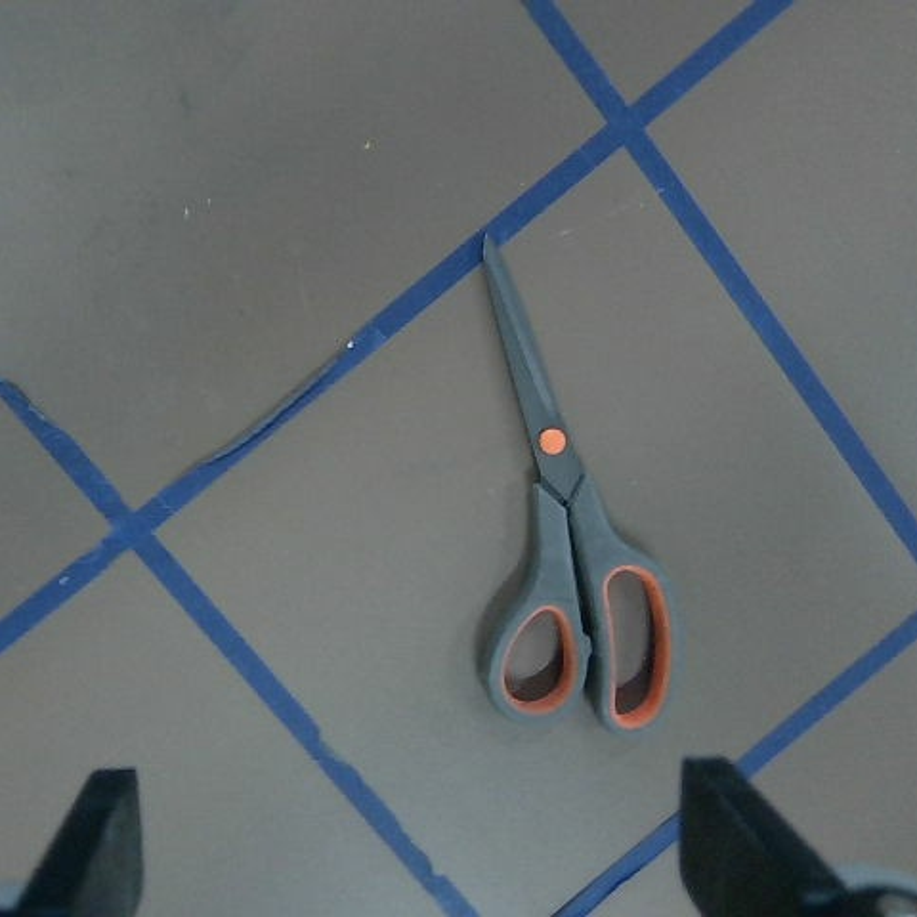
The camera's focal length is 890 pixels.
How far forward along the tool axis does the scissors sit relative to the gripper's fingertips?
179 mm

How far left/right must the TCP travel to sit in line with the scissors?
77 mm right

